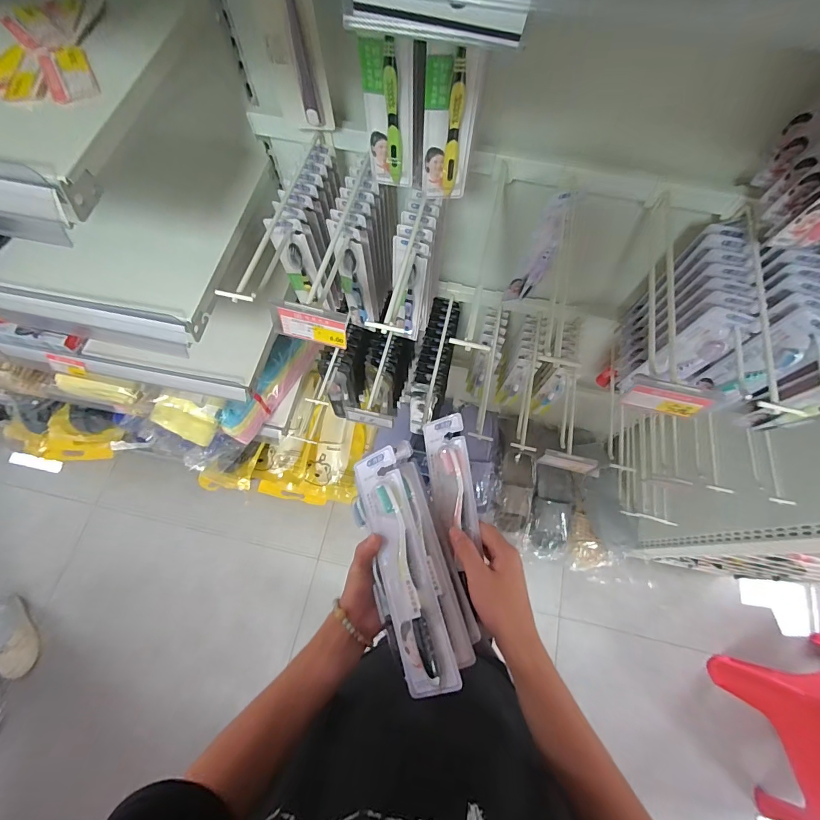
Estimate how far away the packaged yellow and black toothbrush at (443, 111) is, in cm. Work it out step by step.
Edge pixels: (456, 48), (442, 197)
Actual size across the line of sight ≈ 13.4 cm
Size in the image = sqrt((456 - 442)^2 + (197 - 48)^2) = 150 px
Focal length ≈ 410 px
Distance = focal length * actual size / size in the image = 410 * 13.4 / 150 = 36.6 cm
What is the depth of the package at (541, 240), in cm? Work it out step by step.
Edge pixels: (570, 191), (518, 299)
Actual size across the line of sight ≈ 18.2 cm
Size in the image = sqrt((570 - 518)^2 + (299 - 191)^2) = 120 px
Distance = focal length * actual size / size in the image = 410 * 18.2 / 120 = 62.2 cm
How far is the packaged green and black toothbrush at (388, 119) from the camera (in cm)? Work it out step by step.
Edge pixels: (388, 38), (388, 184)
Actual size across the line of sight ≈ 13.4 cm
Size in the image = 184 - 38 = 146 px
Distance = focal length * actual size / size in the image = 410 * 13.4 / 146 = 37.6 cm
